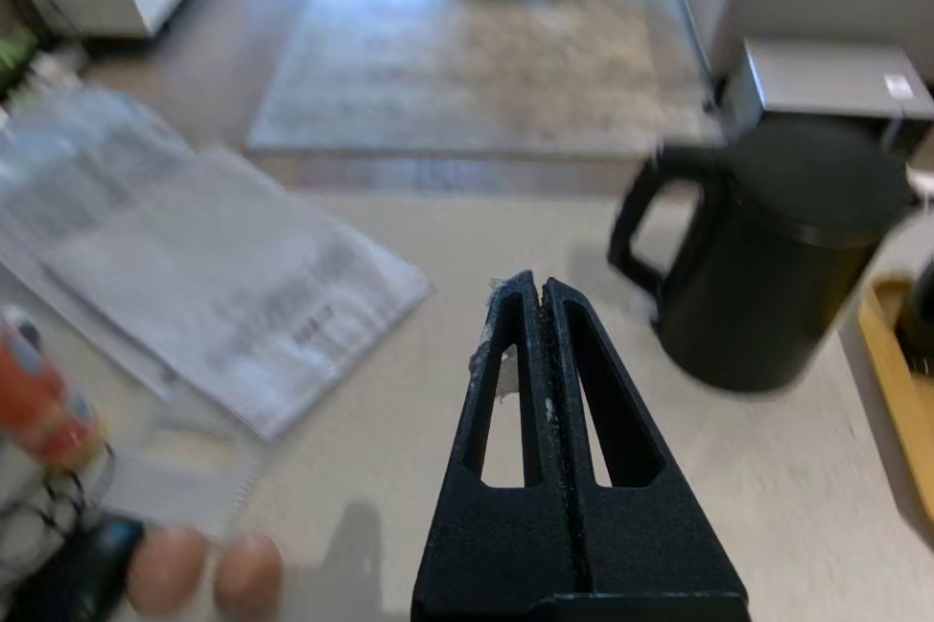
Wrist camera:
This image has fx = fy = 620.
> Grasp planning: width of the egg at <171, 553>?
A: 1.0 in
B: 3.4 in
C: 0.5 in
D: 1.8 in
D
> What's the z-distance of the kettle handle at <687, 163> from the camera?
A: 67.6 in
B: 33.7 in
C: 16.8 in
C
